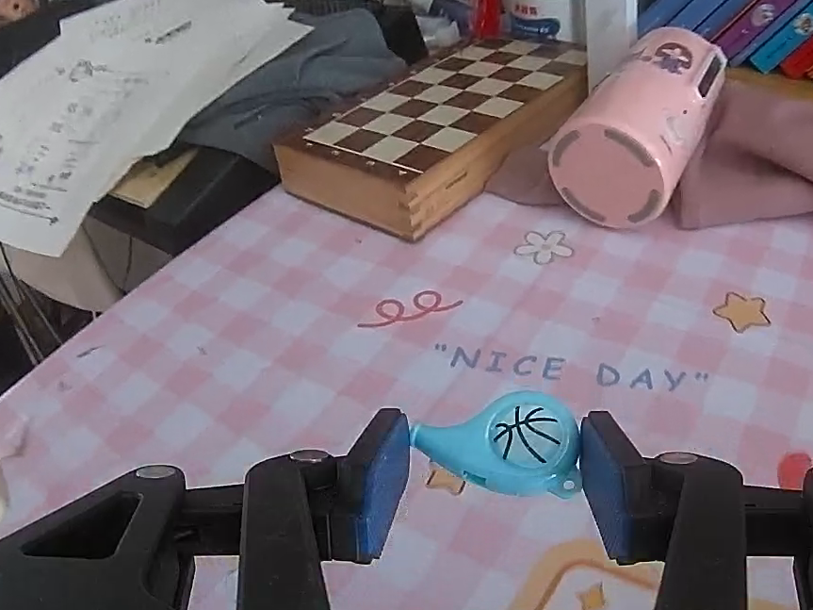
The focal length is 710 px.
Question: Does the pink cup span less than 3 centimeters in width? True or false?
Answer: False.

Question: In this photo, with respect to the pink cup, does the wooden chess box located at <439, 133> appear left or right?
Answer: Left.

